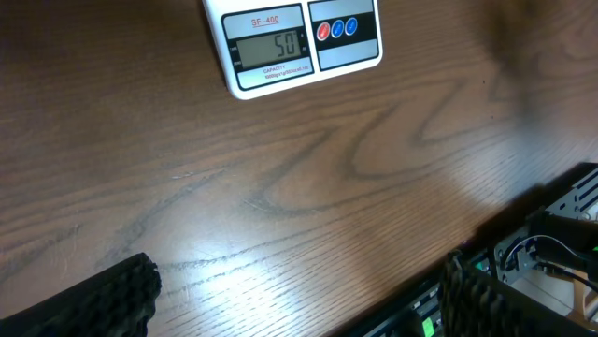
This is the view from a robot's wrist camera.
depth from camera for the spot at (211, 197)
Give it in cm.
It's 24.9 cm away.

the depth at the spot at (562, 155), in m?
0.480 m from the camera.

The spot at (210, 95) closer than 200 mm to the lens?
No

